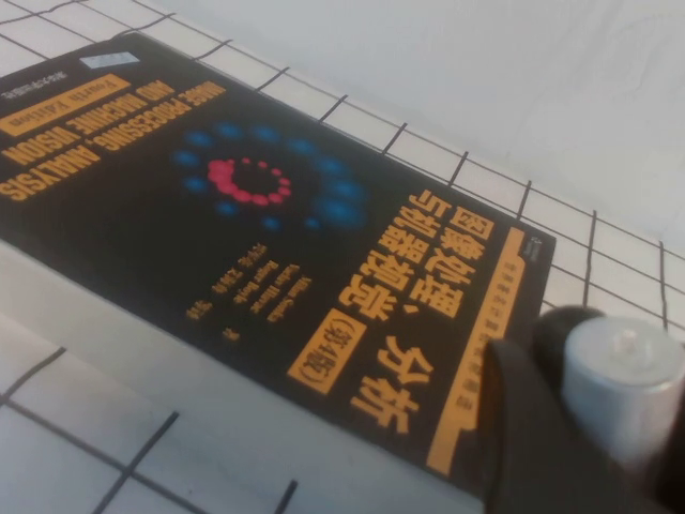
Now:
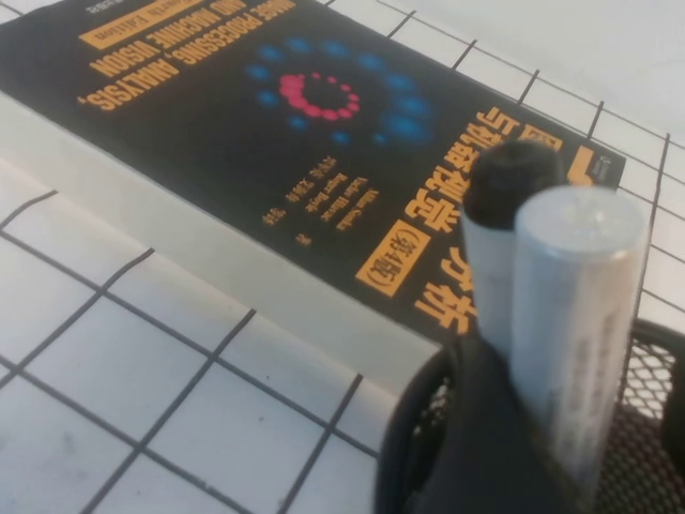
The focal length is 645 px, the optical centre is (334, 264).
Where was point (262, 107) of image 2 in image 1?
[189, 193]
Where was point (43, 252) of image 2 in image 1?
out of view
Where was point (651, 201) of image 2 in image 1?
[583, 279]
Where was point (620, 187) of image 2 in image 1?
[553, 266]
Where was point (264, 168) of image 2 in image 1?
[189, 258]
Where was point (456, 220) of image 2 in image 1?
[392, 306]
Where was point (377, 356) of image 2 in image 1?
[312, 460]
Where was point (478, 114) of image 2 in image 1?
[411, 196]
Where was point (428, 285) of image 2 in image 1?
[365, 379]
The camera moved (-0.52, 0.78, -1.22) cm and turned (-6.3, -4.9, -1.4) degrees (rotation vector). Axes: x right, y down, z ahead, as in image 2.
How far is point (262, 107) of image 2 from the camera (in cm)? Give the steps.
Same point in image 1: (189, 193)
Lens distortion: small
Without the rotation = (189, 193) rotated by (6.3, 4.9, 1.4) degrees = (247, 119)
Shift in x = 247 − 262 = -15 px
Pixels from centre = 247 − 334 = -87 px
Depth = (focal length × move right − pixels from centre × move ahead) / shift = (645 × (-0.52) − (-87) × (-1.22)) / (-15) = (-335.4 − 106.14) / (-15) = -441.54 / (-15) = 29.4 cm
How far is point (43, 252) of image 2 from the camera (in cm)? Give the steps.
Same point in image 1: out of view, so can't triangulate
Depth ≈ 24.4 cm
